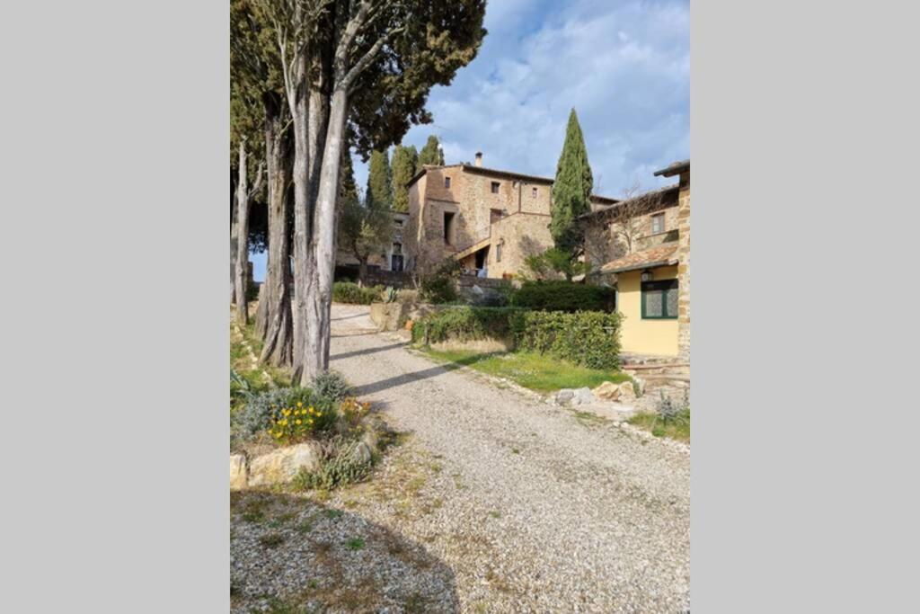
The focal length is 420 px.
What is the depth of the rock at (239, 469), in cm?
423.6
